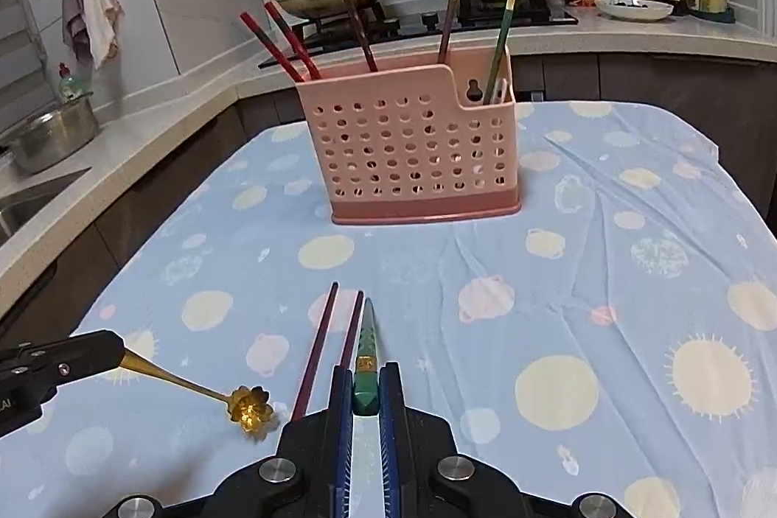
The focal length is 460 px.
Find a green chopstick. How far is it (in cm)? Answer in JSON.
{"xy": [506, 23], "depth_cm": 34.9}
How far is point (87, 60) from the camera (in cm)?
93.8
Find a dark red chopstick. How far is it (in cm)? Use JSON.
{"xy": [244, 17], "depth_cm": 33.0}
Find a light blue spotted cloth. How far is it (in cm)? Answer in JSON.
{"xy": [629, 340], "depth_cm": 26.1}
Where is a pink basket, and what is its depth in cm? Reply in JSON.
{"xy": [403, 147], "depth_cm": 38.3}
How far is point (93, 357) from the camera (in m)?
0.180
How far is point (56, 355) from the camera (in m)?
0.162
